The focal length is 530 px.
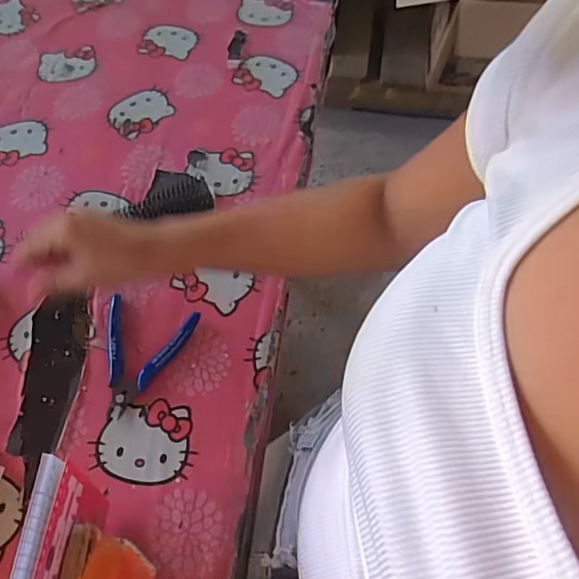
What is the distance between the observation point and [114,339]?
475mm

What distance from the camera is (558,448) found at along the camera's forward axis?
182 millimetres

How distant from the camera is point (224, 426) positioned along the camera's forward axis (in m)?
0.459

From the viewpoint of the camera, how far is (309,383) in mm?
1461

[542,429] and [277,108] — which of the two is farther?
[277,108]

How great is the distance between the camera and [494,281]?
0.686ft

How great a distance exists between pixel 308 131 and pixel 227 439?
1.244 ft

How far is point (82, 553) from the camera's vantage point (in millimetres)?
298

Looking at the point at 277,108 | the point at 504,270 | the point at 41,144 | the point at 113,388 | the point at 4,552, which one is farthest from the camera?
the point at 277,108

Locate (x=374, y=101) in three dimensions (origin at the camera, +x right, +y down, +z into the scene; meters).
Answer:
(0.250, -0.619, 1.879)

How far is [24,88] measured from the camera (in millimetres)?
655

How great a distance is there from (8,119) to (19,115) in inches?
0.57

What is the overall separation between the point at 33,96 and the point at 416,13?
54.41 inches

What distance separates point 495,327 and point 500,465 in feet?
0.152

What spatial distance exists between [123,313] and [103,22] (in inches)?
19.40

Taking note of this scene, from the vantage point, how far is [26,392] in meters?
0.446

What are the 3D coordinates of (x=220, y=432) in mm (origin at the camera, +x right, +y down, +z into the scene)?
(-64, 125, 457)

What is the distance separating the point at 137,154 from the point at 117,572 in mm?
444

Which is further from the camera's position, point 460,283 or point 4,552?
point 4,552

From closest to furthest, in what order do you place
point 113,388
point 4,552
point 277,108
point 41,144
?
1. point 4,552
2. point 113,388
3. point 41,144
4. point 277,108

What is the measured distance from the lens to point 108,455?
0.431 metres

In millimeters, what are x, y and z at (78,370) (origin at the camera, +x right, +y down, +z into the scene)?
(-200, 77, 468)

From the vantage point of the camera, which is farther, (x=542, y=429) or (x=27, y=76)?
(x=27, y=76)
